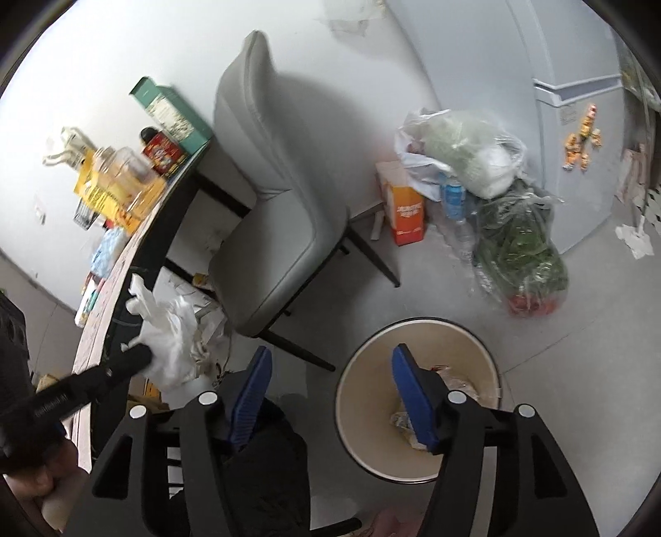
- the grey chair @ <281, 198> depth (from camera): 0.760 m
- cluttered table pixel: <124, 269>
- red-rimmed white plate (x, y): not in this picture
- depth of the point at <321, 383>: 0.868 m
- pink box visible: no
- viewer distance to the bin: 0.357 m
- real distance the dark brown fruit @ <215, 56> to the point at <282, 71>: can't see any dark brown fruit
